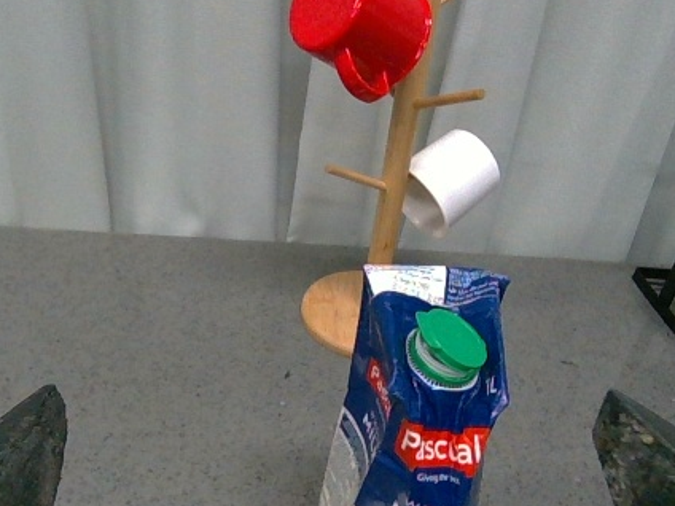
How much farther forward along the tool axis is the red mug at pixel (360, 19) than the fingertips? Around 34.2 cm.
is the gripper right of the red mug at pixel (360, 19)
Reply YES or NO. NO.
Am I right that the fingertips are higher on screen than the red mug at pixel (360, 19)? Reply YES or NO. NO.
